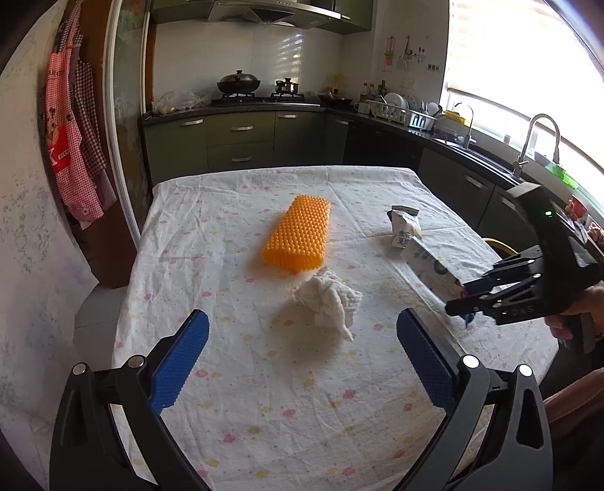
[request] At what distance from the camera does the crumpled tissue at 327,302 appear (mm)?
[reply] 186 mm
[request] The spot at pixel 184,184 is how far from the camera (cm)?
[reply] 37.4 cm
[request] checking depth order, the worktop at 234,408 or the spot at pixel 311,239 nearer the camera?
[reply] the worktop at 234,408
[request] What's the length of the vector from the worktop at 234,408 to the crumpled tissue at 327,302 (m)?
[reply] 0.114 m
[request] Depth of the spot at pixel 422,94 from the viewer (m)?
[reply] 1.240 m
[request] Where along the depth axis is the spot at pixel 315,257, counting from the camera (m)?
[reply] 0.242 m
